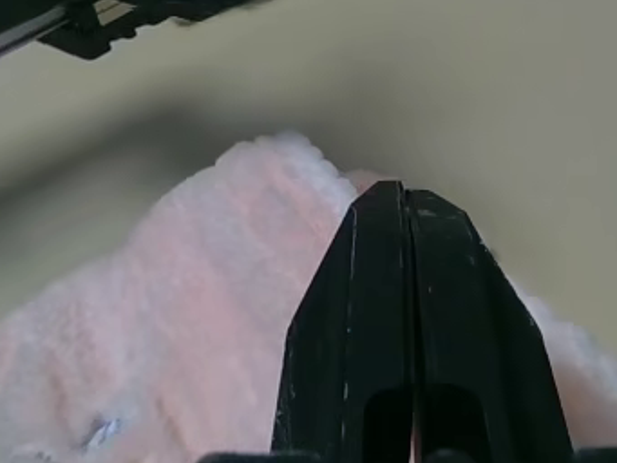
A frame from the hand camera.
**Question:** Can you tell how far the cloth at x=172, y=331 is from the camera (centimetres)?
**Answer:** around 17 centimetres

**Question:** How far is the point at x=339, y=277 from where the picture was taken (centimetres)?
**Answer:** around 10 centimetres

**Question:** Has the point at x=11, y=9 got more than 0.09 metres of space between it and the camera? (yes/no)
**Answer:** yes

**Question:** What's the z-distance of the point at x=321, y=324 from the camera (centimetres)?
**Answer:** around 9 centimetres

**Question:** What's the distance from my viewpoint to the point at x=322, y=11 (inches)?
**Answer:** around 15 inches

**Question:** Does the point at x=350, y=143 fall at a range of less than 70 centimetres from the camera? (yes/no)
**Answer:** yes

